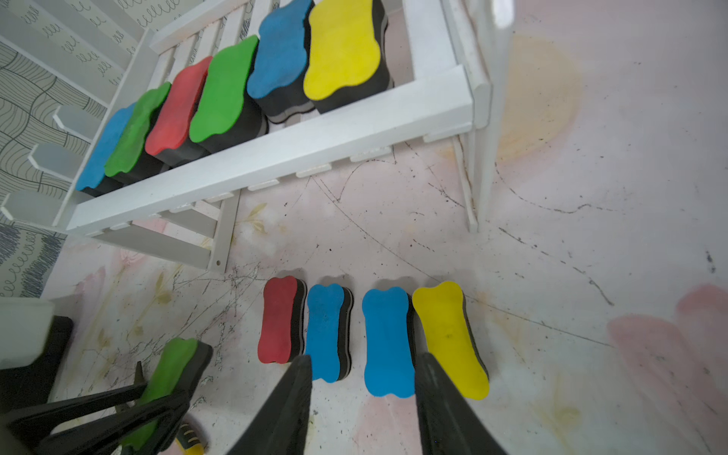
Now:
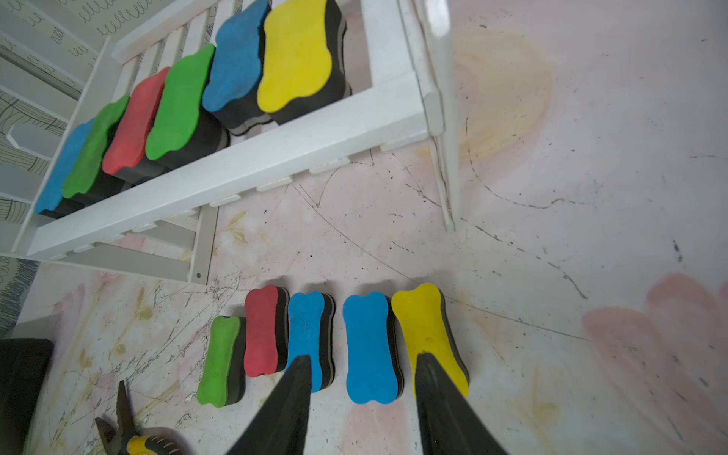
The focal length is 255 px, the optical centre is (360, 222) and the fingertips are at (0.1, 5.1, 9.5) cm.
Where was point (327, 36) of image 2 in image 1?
[374, 29]
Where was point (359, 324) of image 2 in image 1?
[379, 318]
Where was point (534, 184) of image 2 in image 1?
[560, 188]
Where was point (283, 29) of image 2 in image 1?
[329, 22]
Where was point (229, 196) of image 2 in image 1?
[268, 180]
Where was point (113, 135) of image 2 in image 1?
[155, 119]
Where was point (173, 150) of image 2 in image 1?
[217, 133]
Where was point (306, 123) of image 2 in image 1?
[351, 112]
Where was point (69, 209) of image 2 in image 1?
[109, 187]
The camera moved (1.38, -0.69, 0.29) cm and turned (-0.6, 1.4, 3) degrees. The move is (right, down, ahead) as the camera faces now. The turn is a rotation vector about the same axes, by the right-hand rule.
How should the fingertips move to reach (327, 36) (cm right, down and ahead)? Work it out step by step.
Match in image 1: (374, 29)
Lens distortion: small
With the camera's turn undone = (374, 29) rotated by (0.6, -1.4, -3) degrees = (358, 25)
Parallax in x = 358 - 327 = 31 px
Pixels from centre = 358 - 360 = -2 px
Depth = (focal length * move right - pixels from centre * move ahead) / parallax = (255 * 1.38 - (-2) * 0.29) / 31 = (351.9 - (-0.58)) / 31 = 352.48 / 31 = 11.4 cm
Right of the camera ~ -1.5 cm
Down from the camera ~ -7.8 cm
From the fingertips = (right, down, depth) - fingertips = (-1.5, -7.8, 11.4) - (0.1, 5.1, 9.5) = (-1.6, -12.9, 1.9) cm
Would the fingertips close on that exact spot? no
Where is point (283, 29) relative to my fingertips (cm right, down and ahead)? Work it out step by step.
Match in image 1: (329, 22)
Lens distortion: small
With the camera's turn undone = (329, 22) rotated by (0.6, -1.4, -3) degrees = (312, 19)
Parallax in x = 312 - 283 = 29 px
Pixels from centre = 312 - 360 = -48 px
Depth = (focal length * move right - pixels from centre * move ahead) / parallax = (255 * 1.38 - (-48) * 0.29) / 29 = (351.9 - (-13.92)) / 29 = 365.82 / 29 = 12.6 cm
Right of the camera ~ -3.8 cm
Down from the camera ~ -8.9 cm
From the fingertips = (right, down, depth) - fingertips = (-3.8, -8.9, 12.6) - (0.1, 5.1, 9.5) = (-3.9, -14.0, 3.1) cm
Would the fingertips close on that exact spot? no
